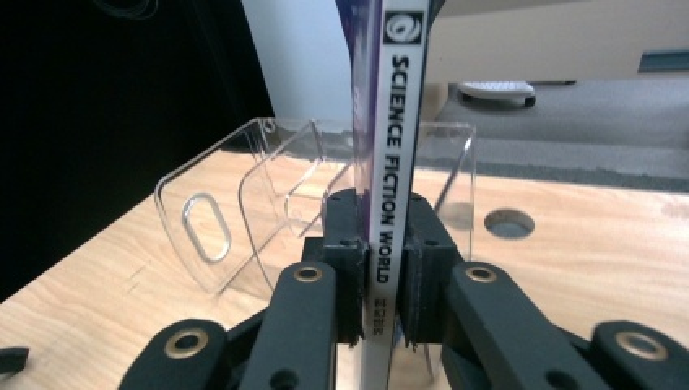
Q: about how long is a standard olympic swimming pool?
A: 50 metres
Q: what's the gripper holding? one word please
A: magazine
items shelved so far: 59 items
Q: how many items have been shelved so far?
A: 59 items
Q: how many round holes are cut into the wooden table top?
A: just one
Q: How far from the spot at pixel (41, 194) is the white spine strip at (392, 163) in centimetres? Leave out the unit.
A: 151.9
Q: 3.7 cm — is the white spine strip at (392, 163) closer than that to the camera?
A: No
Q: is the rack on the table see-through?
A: yes, it's clear
